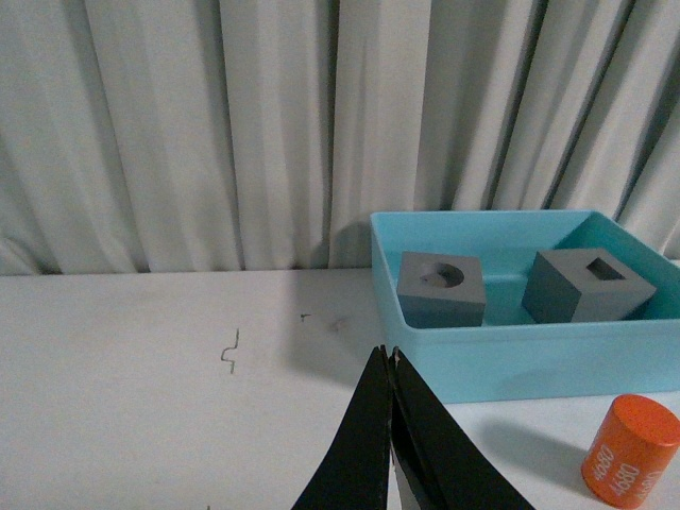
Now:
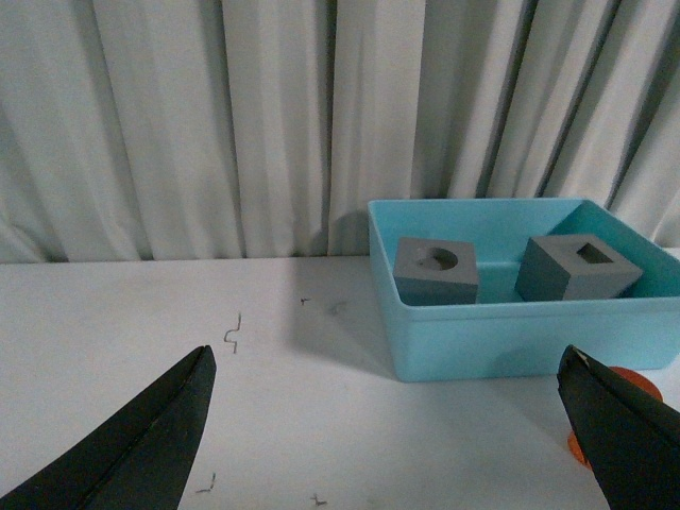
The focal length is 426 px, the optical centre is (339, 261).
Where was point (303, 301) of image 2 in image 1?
[303, 316]
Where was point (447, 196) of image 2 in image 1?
[452, 206]
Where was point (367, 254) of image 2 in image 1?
[369, 267]
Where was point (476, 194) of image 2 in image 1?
[481, 206]
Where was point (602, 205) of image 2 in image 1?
[611, 217]
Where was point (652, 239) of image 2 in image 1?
[662, 252]
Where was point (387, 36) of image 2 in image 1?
[390, 44]
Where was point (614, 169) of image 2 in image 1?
[624, 180]
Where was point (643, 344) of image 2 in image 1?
[658, 367]
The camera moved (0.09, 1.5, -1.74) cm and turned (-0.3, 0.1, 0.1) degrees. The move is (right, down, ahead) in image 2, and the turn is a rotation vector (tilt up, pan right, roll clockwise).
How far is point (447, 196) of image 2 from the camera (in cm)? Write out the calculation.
In image 1: (452, 206)
Lens distortion: small
Without the rotation = (452, 206) rotated by (0.3, -0.1, -0.1) degrees = (451, 204)
Disparity in y = 204 − 196 = 8 px, too small to triangulate
Depth by eye ≈ 59.6 cm
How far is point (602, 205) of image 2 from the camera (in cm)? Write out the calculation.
In image 1: (611, 217)
Lens distortion: small
Without the rotation = (611, 217) rotated by (0.3, -0.1, -0.1) degrees = (610, 214)
Disparity in y = 214 − 205 = 9 px, too small to triangulate
Depth by eye ≈ 63.3 cm
